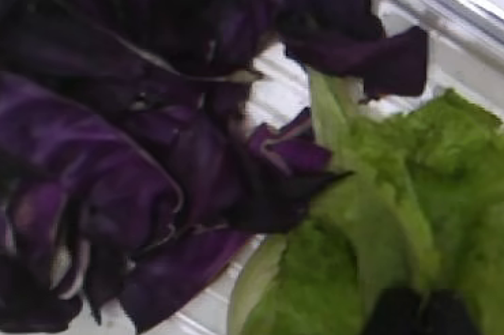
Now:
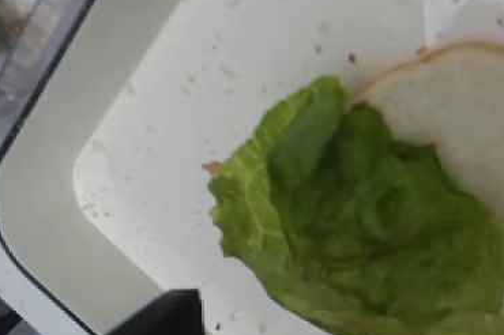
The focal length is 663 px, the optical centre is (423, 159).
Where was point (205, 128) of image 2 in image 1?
out of view
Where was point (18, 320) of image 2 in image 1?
out of view
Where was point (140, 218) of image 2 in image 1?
out of view
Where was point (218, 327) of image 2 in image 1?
out of view
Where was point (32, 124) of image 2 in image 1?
out of view
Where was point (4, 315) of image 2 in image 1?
out of view
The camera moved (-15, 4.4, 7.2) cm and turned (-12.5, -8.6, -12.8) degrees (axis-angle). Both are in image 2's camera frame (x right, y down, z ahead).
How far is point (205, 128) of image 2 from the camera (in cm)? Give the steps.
In image 1: out of view, so can't triangulate
Depth ≈ 20.4 cm
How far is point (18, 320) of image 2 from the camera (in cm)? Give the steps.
In image 1: out of view, so can't triangulate
Depth ≈ 47.4 cm
